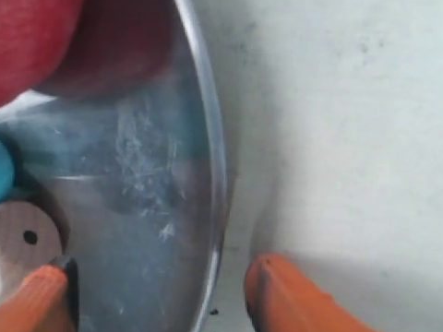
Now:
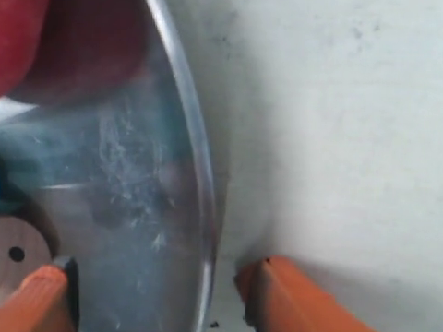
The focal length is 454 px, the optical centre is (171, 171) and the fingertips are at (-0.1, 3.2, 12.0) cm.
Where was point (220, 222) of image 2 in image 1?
[227, 215]
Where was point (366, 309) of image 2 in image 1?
[357, 301]
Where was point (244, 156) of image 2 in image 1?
[252, 154]
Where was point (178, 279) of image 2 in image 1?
[184, 266]
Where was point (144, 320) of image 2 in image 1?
[147, 306]
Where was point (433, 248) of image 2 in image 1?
[420, 245]
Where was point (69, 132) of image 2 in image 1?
[88, 125]
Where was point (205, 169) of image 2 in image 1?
[220, 166]
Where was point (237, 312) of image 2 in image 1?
[237, 300]
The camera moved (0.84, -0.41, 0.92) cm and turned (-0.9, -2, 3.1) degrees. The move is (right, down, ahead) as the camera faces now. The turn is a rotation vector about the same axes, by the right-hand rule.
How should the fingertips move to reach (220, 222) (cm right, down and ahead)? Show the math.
Same point in image 1: (227, 215)
Lens distortion: small
Without the rotation = (227, 215) rotated by (0.9, 2, -3.1) degrees = (245, 204)
Parallax in x = 245 - 220 = 25 px
Pixels from centre = 245 - 171 = 74 px
Depth = (focal length · move right - pixels from centre · move ahead) / parallax = (454 · 0.84 - 74 · 0.92) / 25 = (381.36 - 68.08) / 25 = 313.28 / 25 = 12.5 cm
Right of the camera = (x - centre x) · depth / focal length = (220 - 171) · 12.5 / 454 = 1.3 cm
Down from the camera = (y - centre y) · depth / focal length = (222 - 171) · 12.5 / 454 = 1.4 cm
Offset = (right, down, depth) - fingertips = (1.3, 1.4, 12.5) - (-0.1, 3.2, 12.0) = (1.4, -1.8, 0.5) cm
Between the fingers? maybe
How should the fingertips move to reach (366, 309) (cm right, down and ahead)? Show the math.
Same point in image 1: (357, 301)
Lens distortion: small
Without the rotation = (357, 301) rotated by (0.9, 2, -3.1) degrees = (382, 284)
Parallax in y = 284 - 309 = -25 px
Pixels from centre = 284 - 171 = 113 px
Depth = (focal length · move down - pixels from centre · move ahead) / parallax = (454 · (-0.41) - 113 · 0.92) / (-25) = (-186.14 - 103.96) / (-25) = -290.1 / (-25) = 11.6 cm
Right of the camera = (x - centre x) · depth / focal length = (366 - 171) · 11.6 / 454 = 5.0 cm
Down from the camera = (y - centre y) · depth / focal length = (309 - 171) · 11.6 / 454 = 3.5 cm
Offset = (right, down, depth) - fingertips = (5.0, 3.5, 11.6) - (-0.1, 3.2, 12.0) = (5.1, 0.3, -0.4) cm
Between the fingers? maybe
